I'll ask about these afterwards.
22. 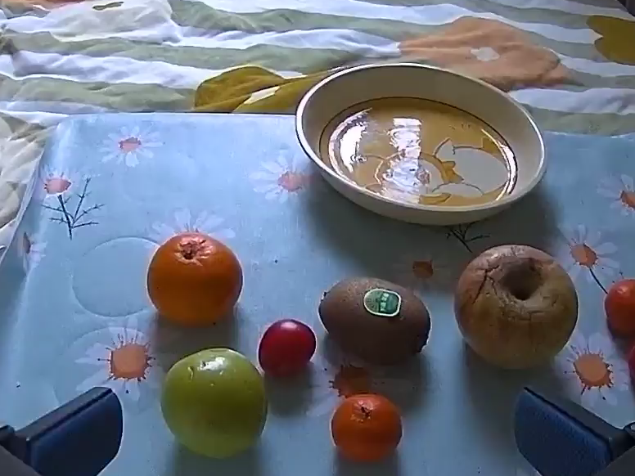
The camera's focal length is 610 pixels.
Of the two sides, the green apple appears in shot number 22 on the left.
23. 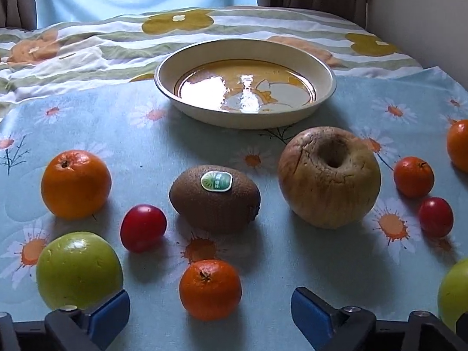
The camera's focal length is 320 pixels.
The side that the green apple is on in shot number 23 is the left.
